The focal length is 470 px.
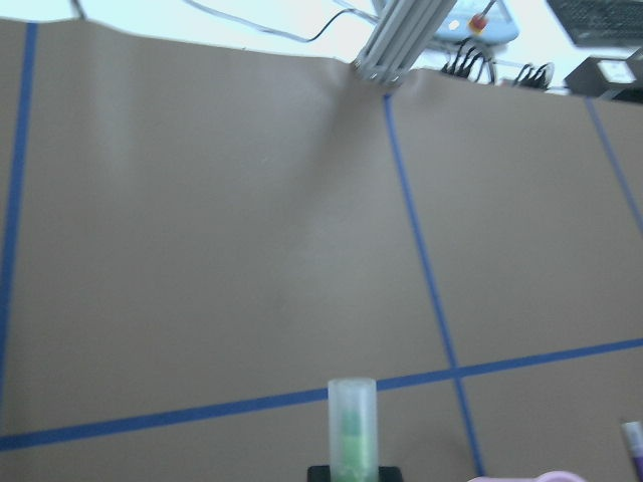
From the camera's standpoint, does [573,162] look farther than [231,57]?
Yes

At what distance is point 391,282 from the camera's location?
514 millimetres

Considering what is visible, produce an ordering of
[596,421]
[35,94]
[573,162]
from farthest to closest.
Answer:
[573,162], [596,421], [35,94]

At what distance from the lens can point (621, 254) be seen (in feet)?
2.159

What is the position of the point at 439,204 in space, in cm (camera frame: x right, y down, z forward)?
(14.5, -4.8, 57.4)

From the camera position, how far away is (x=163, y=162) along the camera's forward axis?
1.566 ft

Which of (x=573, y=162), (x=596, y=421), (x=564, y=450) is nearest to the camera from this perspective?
(x=564, y=450)

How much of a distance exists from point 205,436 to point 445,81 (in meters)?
0.565

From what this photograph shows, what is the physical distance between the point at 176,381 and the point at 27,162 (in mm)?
243

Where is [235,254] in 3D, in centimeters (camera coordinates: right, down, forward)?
(-8.6, 1.2, 46.5)

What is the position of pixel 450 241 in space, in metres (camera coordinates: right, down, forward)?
(0.154, -0.002, 0.557)

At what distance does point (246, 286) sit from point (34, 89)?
11.20 inches

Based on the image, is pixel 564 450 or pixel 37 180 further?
pixel 564 450

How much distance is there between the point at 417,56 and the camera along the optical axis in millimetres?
562

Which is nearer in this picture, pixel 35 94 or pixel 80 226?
pixel 80 226

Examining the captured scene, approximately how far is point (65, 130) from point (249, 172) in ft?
0.598

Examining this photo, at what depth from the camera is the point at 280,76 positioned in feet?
1.903

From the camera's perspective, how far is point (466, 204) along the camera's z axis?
23.23 inches

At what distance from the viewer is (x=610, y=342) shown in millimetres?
581

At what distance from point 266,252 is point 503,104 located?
0.461 metres

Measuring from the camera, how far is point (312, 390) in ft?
1.430

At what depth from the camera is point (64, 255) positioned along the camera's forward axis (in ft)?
1.338

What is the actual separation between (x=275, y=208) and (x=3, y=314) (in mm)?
261
